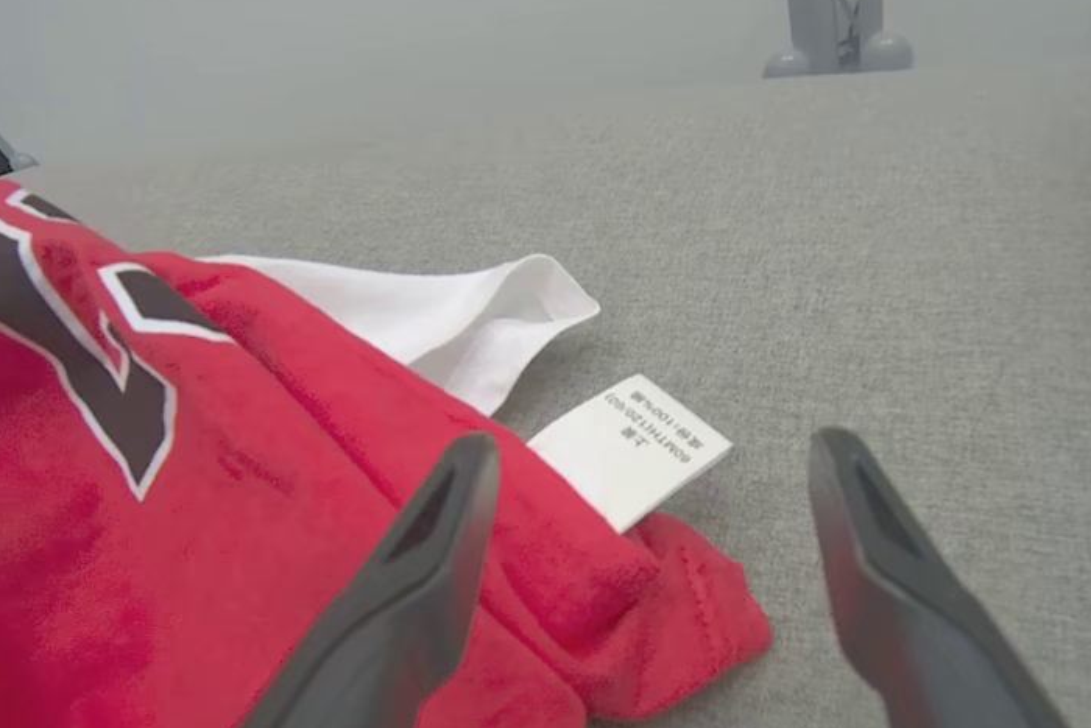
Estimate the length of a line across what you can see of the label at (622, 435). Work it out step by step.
Real size ≈ 2.5 cm
Edges: (587, 400), (677, 490)
Size in the image = √((677 - 587)² + (490 - 400)²) = 127 px
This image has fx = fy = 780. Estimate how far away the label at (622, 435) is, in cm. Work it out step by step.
Depth = focal length × real size / size in the image = 780 × 2.5 / 127 = 15.4 cm
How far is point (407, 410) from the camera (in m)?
0.148
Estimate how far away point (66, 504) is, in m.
0.161
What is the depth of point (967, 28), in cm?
59.6
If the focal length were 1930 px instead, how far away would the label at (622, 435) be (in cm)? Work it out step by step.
Depth = focal length × real size / size in the image = 1930 × 2.5 / 127 = 38.0 cm
